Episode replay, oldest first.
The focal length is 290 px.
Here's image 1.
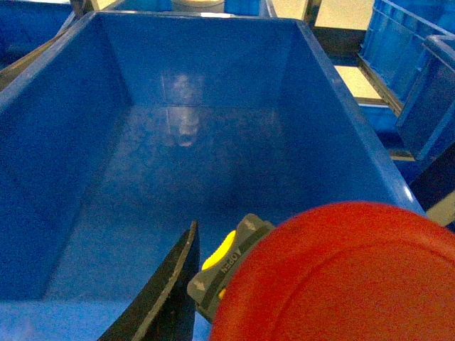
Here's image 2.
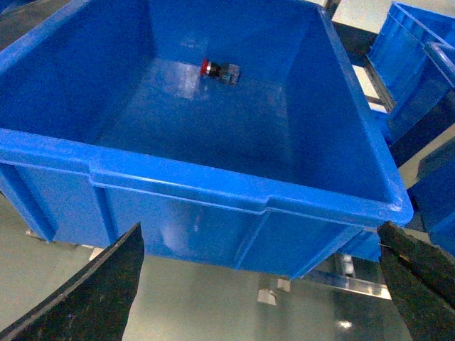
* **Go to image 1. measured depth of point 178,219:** 39.0 cm
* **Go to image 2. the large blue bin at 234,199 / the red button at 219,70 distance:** 46.9 cm
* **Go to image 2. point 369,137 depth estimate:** 27.7 cm
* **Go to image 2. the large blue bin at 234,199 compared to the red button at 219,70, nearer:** the large blue bin
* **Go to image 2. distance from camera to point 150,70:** 57.5 cm
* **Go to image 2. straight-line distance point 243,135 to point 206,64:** 19.1 cm
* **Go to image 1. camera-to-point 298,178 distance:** 43.8 cm
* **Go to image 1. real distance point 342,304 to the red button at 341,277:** 0.7 cm
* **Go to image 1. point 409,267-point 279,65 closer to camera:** point 409,267
